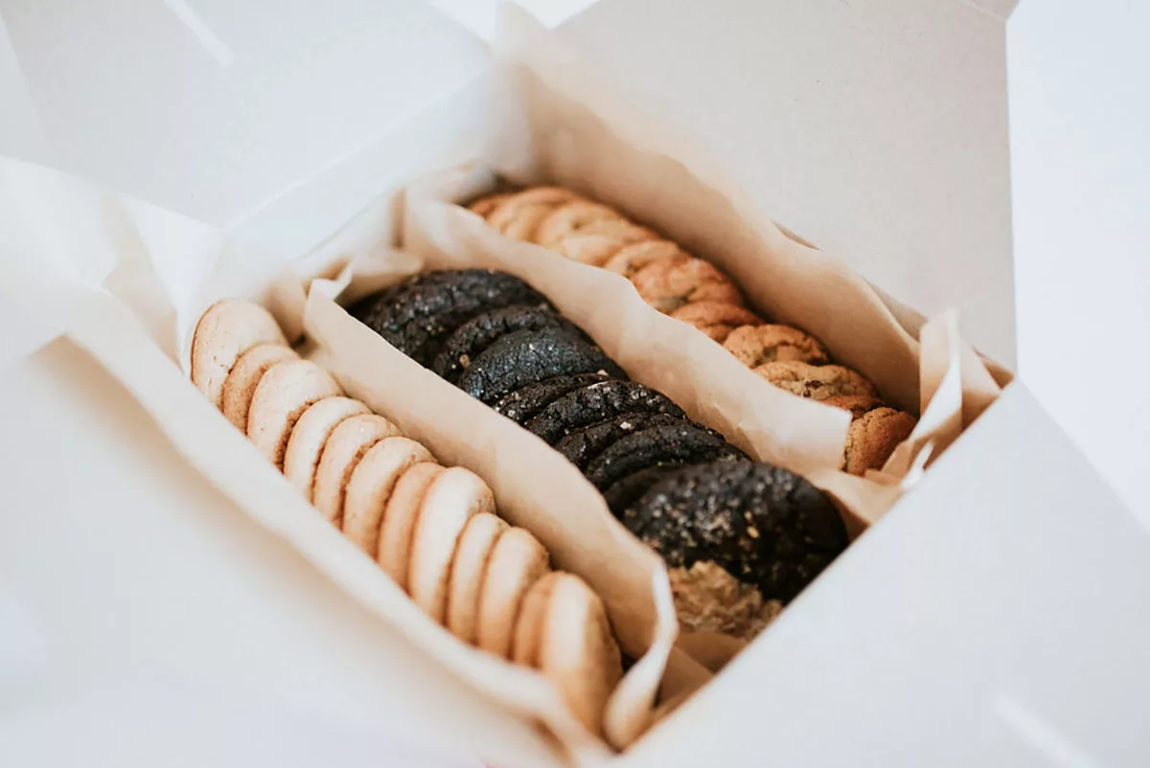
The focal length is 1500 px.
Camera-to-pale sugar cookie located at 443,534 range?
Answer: roughly 47.9 centimetres
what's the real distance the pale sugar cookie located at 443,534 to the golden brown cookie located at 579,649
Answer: roughly 6.2 centimetres
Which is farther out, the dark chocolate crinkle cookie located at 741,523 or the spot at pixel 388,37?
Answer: the spot at pixel 388,37
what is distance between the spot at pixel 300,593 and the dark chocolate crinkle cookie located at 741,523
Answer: roughly 14.8 centimetres
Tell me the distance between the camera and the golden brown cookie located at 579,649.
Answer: roughly 44.6 centimetres
